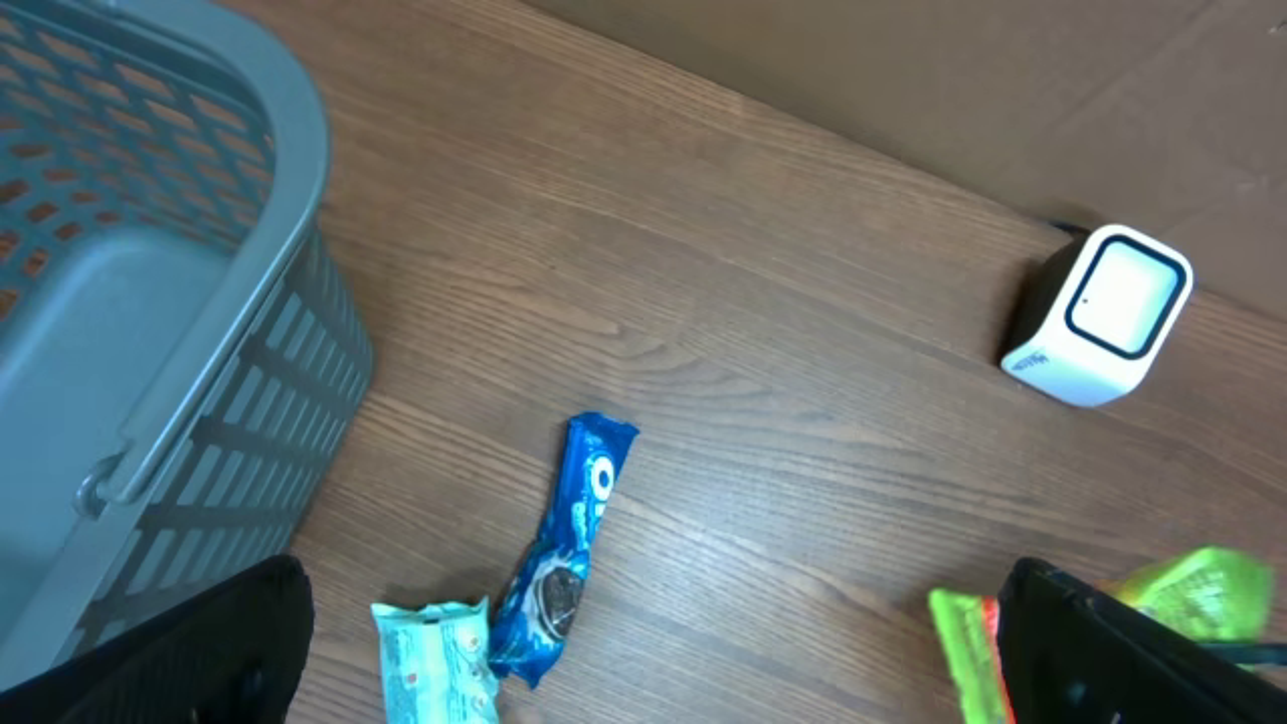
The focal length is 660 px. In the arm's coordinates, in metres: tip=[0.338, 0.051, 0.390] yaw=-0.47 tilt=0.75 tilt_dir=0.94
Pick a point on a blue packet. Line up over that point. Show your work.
Blue packet: pixel (537, 610)
Spot straight below the gripper: (565, 563)
Gap right in the picture ≈ -0.016 m
Gap up in the picture ≈ -0.030 m
Picture right, in the arm's axes = (cos(yaw), sin(yaw)) = (cos(-0.47), sin(-0.47)) = (0.892, -0.453)
Picture up, in the arm's axes = (-sin(yaw), cos(yaw)) = (0.453, 0.892)
Move = gap right × picture right + gap up × picture up = -0.016 × (0.892, -0.453) + (-0.030) × (0.453, 0.892) = (-0.028, -0.020) m
Goal = tip + move = (0.338, 0.051) + (-0.028, -0.020) = (0.310, 0.031) m
Distance to move = √((-0.028)² + (-0.020)²) = 0.034 m
Lined up before the move (within 0.02 m)? 0.034 ≥ 0.02, so no
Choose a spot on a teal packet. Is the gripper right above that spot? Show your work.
Teal packet: pixel (439, 680)
Spot straight below the gripper: (565, 563)
Gap right in the picture ≈ -0.076 m
Gap up in the picture ≈ -0.071 m
Picture right, in the arm's axes = (cos(yaw), sin(yaw)) = (cos(-0.47), sin(-0.47)) = (0.892, -0.453)
Picture up, in the arm's axes = (-sin(yaw), cos(yaw)) = (0.453, 0.892)
Move = gap right × picture right + gap up × picture up = -0.076 × (0.892, -0.453) + (-0.071) × (0.453, 0.892) = (-0.100, -0.029) m
Goal = tip + move = (0.338, 0.051) + (-0.100, -0.029) = (0.238, 0.022) m
Distance to move = √((-0.100)² + (-0.029)²) = 0.104 m
Lined up (within 0.02 m)? 0.104 ≥ 0.02, so no
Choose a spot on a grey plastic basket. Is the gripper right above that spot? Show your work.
Grey plastic basket: pixel (186, 344)
Spot straight below the gripper: (565, 563)
Gap right in the picture ≈ -0.136 m
Gap up in the picture ≈ 0.071 m
Picture right, in the arm's axes = (cos(yaw), sin(yaw)) = (cos(-0.47), sin(-0.47)) = (0.892, -0.453)
Picture up, in the arm's axes = (-sin(yaw), cos(yaw)) = (0.453, 0.892)
Move = gap right × picture right + gap up × picture up = -0.136 × (0.892, -0.453) + 0.071 × (0.453, 0.892) = (-0.089, 0.125) m
Goal = tip + move = (0.338, 0.051) + (-0.089, 0.125) = (0.249, 0.176) m
Distance to move = √((-0.089)² + 0.125²) = 0.153 m
Lined up (within 0.02 m)? 0.153 ≥ 0.02, so no
